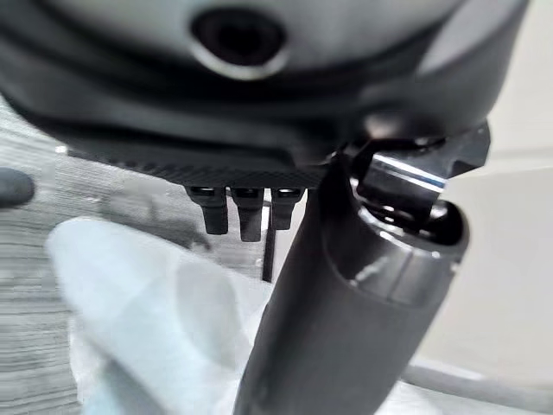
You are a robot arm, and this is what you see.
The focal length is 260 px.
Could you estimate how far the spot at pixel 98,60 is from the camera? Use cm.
4.6 cm
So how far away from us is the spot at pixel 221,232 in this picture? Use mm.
165 mm
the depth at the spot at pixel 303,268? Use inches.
2.4 in
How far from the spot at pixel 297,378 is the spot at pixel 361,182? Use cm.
4.7 cm
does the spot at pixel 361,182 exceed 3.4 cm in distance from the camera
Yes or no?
yes
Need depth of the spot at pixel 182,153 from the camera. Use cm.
6.2 cm
